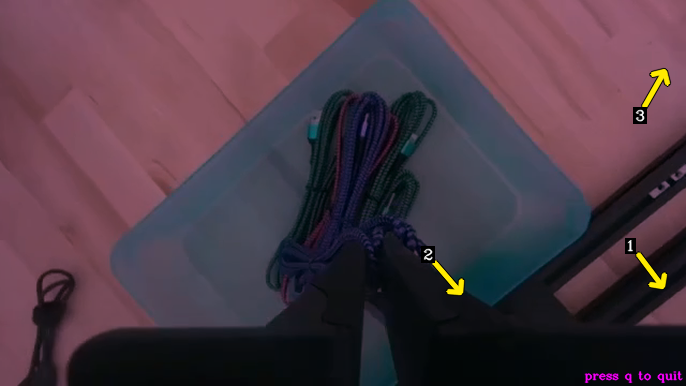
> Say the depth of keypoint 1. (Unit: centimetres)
Looks like 24.7 centimeters.
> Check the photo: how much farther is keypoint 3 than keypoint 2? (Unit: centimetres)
Close to 18.6 centimeters.
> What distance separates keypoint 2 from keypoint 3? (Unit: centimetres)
My estimate is 30.7 centimeters.
